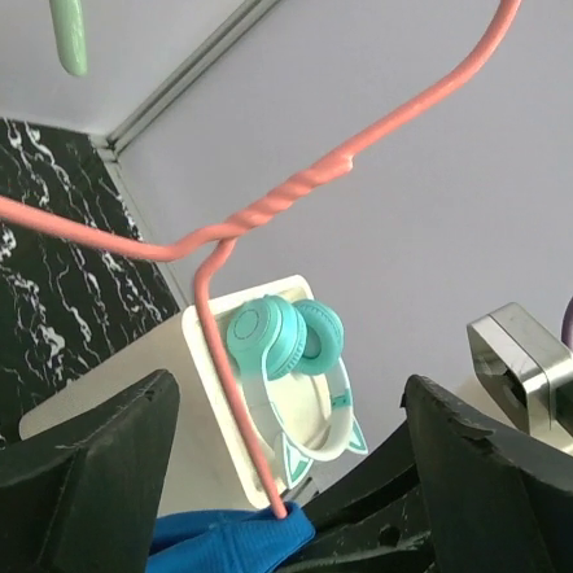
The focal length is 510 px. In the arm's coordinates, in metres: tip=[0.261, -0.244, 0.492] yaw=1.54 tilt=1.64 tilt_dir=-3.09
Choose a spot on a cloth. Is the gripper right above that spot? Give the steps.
Cloth: at (209, 559)
Where the gripper would land: left of the image
Gap right in the image ≈ 0.047 m
Gap up in the image ≈ -0.019 m
Image right, in the arm's axes = (cos(yaw), sin(yaw)) = (cos(1.54), sin(1.54)) = (0.031, 1.000)
Image up, in the arm's axes = (-sin(yaw), cos(yaw)) = (-1.000, 0.031)
Move = gap right · image right + gap up · image up = 0.047 · (0.031, 1.000) + (-0.019) · (-1.000, 0.031) = (0.020, 0.046) m
Goal = tip + move = (0.261, -0.244) + (0.020, 0.046) = (0.281, -0.198) m
Distance to move = √(0.020² + 0.046²) = 0.050 m
Lined up (within 0.02 m)? 0.050 ≥ 0.02, so no
